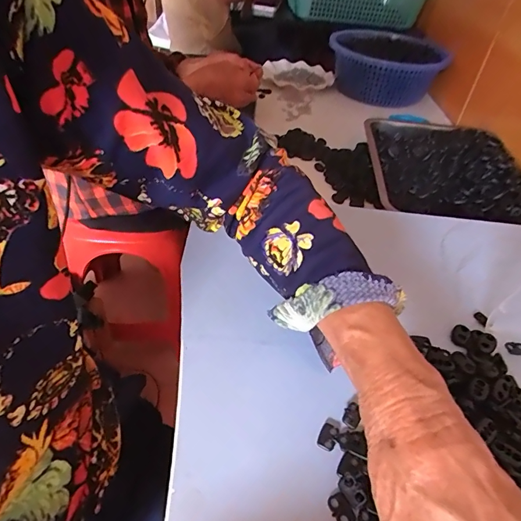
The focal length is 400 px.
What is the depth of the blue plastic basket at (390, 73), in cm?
100.0
